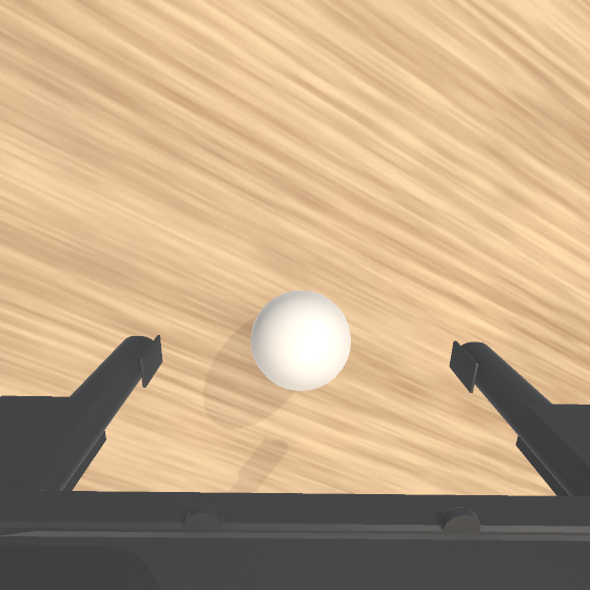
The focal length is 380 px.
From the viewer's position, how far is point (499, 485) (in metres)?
0.227

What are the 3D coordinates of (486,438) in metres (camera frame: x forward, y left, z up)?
(0.218, -0.109, -0.082)

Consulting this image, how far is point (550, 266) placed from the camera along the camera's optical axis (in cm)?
20.0

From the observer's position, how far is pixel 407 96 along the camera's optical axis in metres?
0.171

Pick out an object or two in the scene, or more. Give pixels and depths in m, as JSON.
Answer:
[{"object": "ball", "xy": [300, 340], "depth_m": 0.145}]

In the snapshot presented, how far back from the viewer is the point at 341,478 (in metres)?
0.210

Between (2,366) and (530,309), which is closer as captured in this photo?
(2,366)

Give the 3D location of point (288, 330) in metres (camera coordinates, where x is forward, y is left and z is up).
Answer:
(0.146, 0.003, -0.013)

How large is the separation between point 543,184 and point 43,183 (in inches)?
8.97

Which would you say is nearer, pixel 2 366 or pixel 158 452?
pixel 2 366

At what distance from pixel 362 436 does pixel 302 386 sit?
0.075 m

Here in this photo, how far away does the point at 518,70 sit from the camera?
0.574 feet

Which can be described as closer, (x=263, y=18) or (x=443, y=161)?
(x=263, y=18)

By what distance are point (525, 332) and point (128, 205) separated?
0.208 metres

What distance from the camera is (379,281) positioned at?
188 millimetres

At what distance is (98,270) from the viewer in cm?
16.8

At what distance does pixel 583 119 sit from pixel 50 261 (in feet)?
0.835

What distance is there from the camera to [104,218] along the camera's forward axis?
0.164m
